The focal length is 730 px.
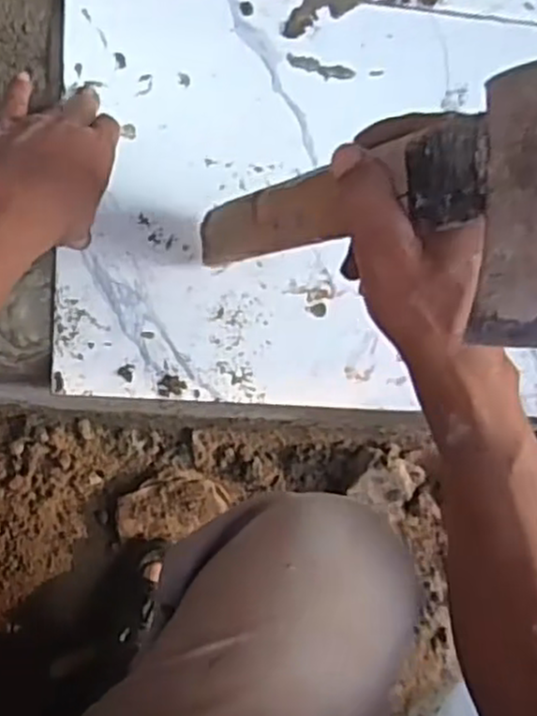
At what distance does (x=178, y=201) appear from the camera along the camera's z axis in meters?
0.523

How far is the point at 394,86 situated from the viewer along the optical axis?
1.937 ft

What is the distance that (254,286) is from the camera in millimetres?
531

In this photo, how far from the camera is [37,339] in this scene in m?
0.483

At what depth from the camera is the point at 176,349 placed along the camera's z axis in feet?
1.659

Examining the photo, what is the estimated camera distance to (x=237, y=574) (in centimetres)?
38.7

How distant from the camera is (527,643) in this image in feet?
1.145

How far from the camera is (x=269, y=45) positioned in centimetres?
56.2

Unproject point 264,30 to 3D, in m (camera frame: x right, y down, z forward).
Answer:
(-0.011, -0.232, 0.563)

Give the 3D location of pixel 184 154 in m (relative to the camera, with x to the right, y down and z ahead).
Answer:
(-0.065, -0.140, 0.529)

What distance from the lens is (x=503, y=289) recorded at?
313 mm

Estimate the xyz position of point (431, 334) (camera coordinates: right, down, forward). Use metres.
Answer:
(0.068, -0.008, 0.350)

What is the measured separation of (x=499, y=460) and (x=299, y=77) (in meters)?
0.339
